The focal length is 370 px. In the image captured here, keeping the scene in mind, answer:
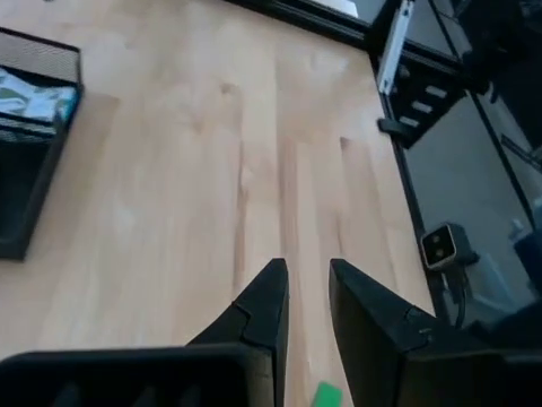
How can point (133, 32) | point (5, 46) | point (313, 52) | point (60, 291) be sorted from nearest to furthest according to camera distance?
1. point (60, 291)
2. point (5, 46)
3. point (133, 32)
4. point (313, 52)

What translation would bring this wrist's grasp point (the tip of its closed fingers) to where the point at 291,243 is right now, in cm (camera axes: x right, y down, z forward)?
(1.0, 2.1, 27.1)

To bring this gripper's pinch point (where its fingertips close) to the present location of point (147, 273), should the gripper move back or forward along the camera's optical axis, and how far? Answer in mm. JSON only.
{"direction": "forward", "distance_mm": 201}

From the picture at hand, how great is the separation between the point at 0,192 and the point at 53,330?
0.412 ft

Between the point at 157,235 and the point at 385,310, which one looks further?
the point at 157,235

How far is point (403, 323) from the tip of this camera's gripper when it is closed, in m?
0.044

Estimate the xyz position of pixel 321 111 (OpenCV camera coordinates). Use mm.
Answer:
(72, -131, 523)

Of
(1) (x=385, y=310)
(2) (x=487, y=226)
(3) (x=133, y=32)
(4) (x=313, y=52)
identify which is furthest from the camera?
(2) (x=487, y=226)

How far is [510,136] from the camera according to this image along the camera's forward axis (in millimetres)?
2503

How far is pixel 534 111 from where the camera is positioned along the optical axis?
98.06 inches

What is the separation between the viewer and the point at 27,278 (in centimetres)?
27.6

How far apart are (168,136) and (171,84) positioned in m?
0.084

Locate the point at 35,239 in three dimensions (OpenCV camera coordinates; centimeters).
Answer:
(-18.9, 2.9, 29.4)

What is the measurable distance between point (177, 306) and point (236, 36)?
41.6cm

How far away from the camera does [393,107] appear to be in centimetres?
60.1

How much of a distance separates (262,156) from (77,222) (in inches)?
8.24

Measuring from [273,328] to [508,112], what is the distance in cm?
322.0

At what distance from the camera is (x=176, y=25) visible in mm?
512

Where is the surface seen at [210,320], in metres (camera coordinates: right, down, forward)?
(-0.050, 0.098, 0.305)

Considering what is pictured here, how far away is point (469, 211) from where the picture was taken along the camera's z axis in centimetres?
184.9

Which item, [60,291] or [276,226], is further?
[276,226]

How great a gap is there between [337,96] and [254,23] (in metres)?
0.180

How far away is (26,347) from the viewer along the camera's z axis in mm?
251

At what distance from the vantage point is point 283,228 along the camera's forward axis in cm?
38.7

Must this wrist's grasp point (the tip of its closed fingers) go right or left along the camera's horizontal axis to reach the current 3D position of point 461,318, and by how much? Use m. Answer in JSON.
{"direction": "right", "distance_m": 0.194}

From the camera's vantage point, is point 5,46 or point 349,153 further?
point 349,153

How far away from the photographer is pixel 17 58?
1.168 ft
